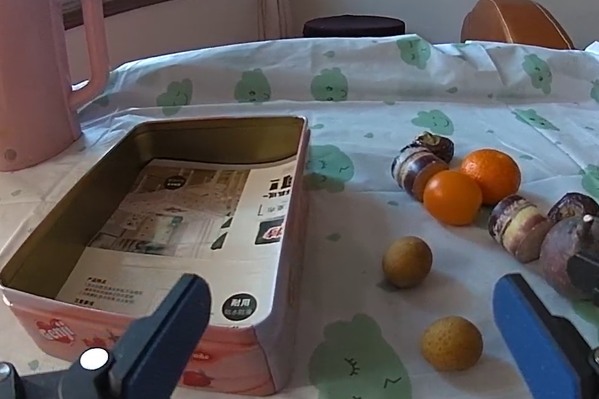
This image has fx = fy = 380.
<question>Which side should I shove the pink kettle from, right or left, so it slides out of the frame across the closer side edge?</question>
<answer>Right.</answer>
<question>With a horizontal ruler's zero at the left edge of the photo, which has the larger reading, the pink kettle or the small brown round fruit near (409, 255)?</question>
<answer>The small brown round fruit.</answer>
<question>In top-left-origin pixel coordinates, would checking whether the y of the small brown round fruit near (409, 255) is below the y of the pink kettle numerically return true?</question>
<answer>No.</answer>
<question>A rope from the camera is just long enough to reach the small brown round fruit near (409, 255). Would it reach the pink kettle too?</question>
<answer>No.</answer>
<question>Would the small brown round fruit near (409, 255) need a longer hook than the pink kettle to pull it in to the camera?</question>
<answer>No.</answer>
